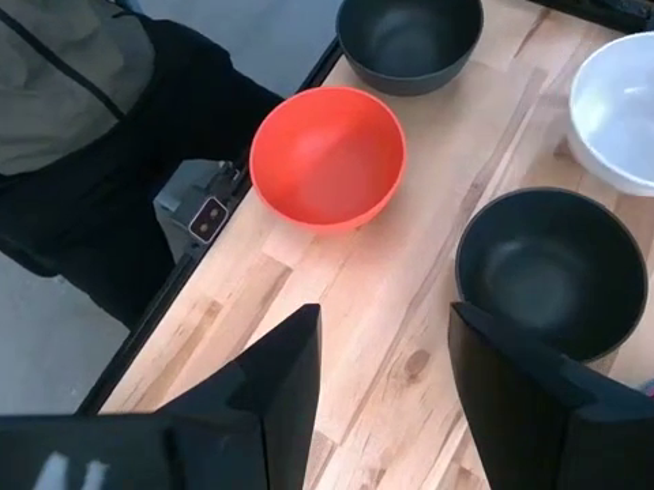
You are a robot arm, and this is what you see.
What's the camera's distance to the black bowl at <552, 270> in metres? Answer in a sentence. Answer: The black bowl at <552, 270> sits 0.408 m from the camera.
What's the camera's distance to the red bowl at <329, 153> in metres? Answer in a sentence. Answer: The red bowl at <329, 153> sits 0.468 m from the camera.
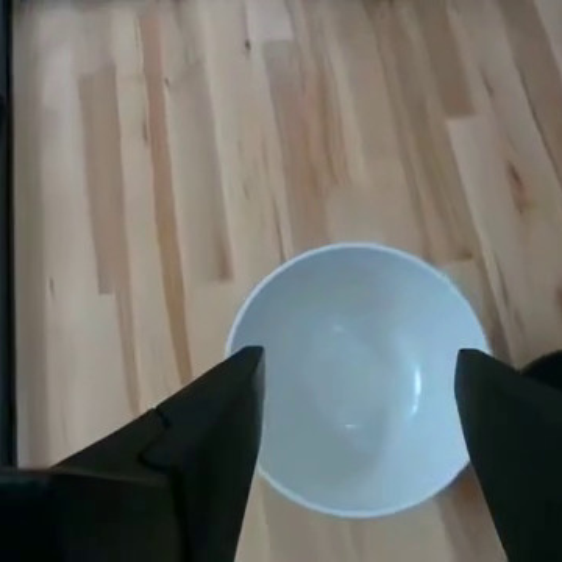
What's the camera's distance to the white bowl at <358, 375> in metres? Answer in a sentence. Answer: The white bowl at <358, 375> sits 0.357 m from the camera.
